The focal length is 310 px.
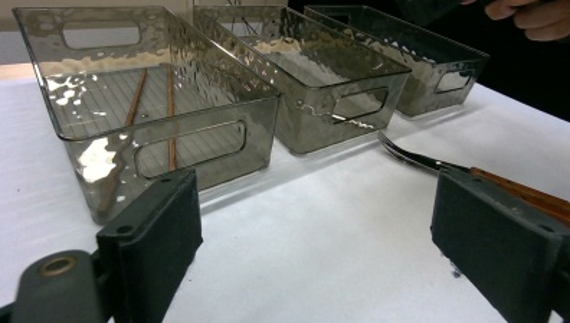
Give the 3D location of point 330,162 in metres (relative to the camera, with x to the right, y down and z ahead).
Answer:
(0.046, 0.001, 0.318)

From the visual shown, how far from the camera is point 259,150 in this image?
0.274 meters

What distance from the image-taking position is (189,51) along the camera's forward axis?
379mm

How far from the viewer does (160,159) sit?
283 millimetres

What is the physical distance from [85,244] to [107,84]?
240mm

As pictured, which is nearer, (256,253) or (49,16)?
(256,253)

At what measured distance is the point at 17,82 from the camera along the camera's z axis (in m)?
0.355

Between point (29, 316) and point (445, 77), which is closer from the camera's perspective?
point (29, 316)

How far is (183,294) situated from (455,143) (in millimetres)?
354

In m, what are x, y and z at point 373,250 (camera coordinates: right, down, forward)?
(0.068, 0.068, 0.236)

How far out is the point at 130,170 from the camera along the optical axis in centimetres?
20.7

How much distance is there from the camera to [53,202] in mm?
231

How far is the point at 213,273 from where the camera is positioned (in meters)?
0.203

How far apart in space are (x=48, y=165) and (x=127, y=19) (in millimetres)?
218

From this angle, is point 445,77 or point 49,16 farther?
point 445,77

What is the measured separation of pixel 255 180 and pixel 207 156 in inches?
2.07

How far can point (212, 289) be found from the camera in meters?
0.195

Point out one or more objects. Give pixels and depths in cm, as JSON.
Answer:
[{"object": "fork", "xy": [419, 159], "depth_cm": 32.6}]
